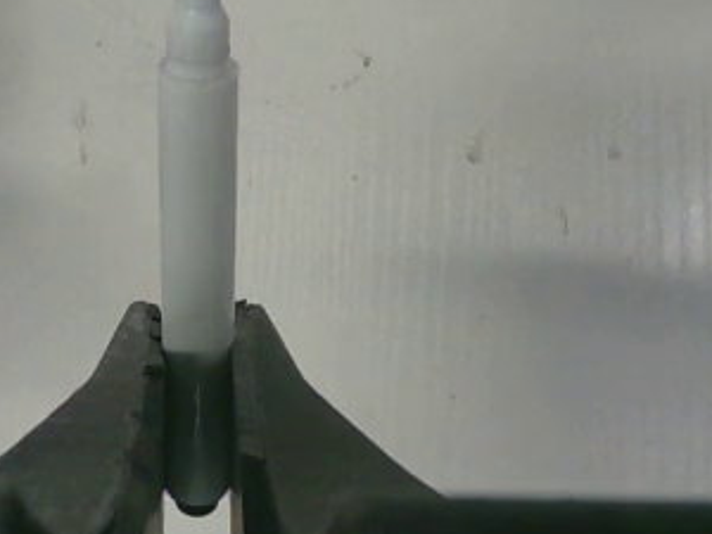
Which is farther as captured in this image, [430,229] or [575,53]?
[430,229]

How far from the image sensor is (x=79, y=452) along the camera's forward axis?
0.08 m

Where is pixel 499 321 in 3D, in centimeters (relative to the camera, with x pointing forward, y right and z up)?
(25.8, 3.8, -1.4)

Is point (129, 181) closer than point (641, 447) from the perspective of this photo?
No

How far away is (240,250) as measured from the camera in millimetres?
294

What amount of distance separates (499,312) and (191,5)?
0.18 m

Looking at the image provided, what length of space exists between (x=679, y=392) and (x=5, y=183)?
0.801 feet

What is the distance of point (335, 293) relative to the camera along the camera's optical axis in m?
0.28

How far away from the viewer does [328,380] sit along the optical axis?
0.28m

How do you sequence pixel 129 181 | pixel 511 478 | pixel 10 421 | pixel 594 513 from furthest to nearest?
1. pixel 10 421
2. pixel 129 181
3. pixel 511 478
4. pixel 594 513

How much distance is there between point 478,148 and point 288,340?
0.272ft

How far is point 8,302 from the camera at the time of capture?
1.131 feet

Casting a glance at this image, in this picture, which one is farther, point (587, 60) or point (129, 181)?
point (129, 181)

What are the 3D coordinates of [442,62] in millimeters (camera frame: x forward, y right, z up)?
(261, 24, 57)

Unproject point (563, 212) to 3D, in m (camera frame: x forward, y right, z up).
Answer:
(0.249, 0.053, 0.014)

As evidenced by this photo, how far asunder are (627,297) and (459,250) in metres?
0.04

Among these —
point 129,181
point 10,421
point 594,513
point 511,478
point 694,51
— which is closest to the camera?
point 594,513

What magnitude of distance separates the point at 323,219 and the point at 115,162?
0.09m

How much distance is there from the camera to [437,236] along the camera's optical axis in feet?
0.87

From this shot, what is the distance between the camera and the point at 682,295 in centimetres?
23.8

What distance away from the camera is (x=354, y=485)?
0.261 ft

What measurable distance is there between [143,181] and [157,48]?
4.6cm

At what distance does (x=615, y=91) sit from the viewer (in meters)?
0.24
